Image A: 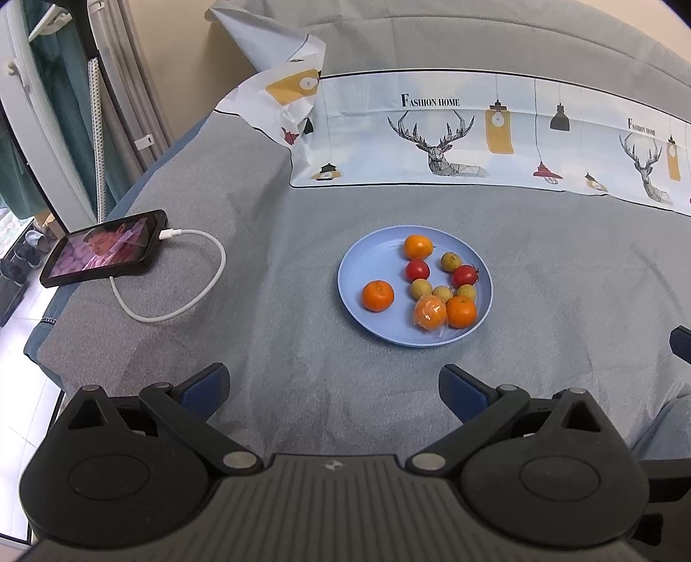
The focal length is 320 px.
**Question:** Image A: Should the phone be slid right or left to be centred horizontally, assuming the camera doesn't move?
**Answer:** right

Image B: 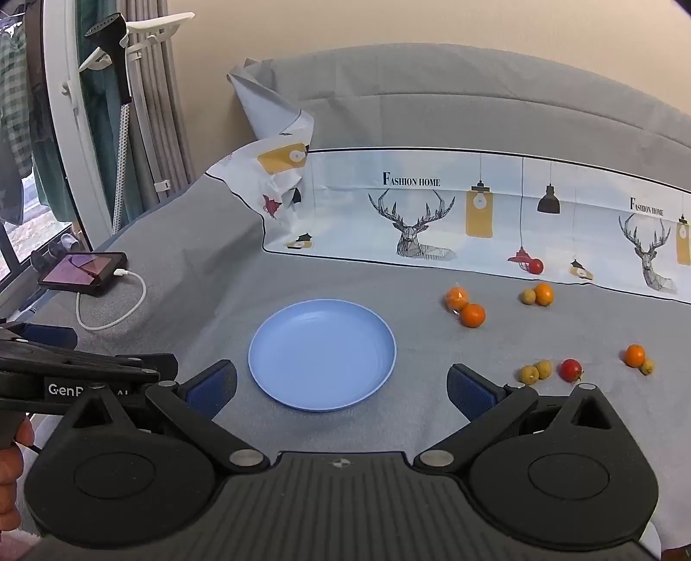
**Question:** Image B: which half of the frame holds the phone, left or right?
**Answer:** left

